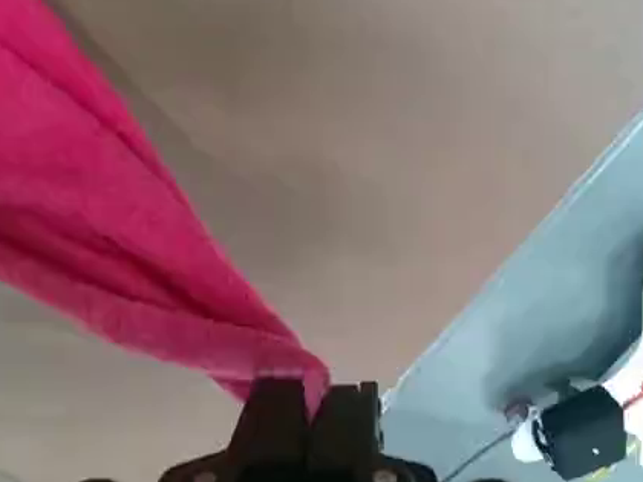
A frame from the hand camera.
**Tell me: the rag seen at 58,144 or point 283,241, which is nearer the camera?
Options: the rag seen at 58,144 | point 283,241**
the rag seen at 58,144

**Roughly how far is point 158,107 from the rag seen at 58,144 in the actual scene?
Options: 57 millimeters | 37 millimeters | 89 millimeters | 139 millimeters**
37 millimeters

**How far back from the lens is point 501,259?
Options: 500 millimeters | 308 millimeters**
308 millimeters

